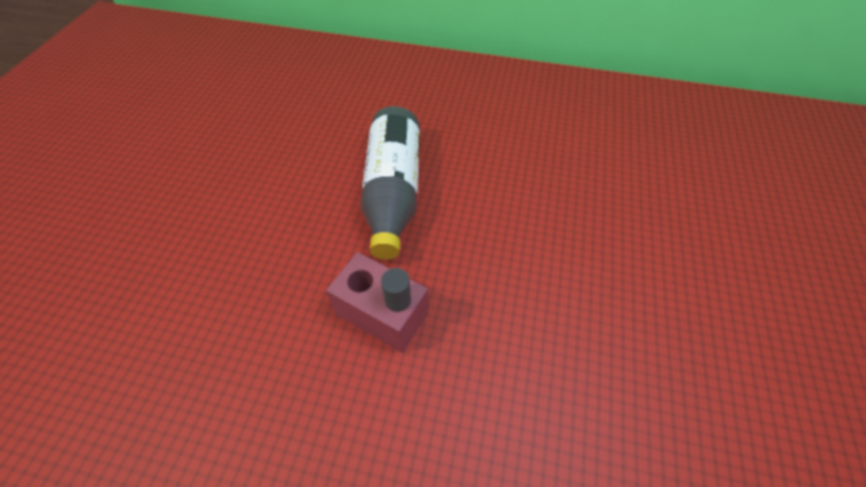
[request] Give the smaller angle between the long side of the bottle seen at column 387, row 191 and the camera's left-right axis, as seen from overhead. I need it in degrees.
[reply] 89
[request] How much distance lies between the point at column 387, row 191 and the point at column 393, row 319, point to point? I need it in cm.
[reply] 14.2
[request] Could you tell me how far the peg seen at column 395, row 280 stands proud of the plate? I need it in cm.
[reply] 3.6
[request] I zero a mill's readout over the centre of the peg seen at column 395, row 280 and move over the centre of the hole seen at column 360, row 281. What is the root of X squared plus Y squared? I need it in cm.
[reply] 4.1
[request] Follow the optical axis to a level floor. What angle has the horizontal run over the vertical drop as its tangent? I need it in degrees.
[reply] 35
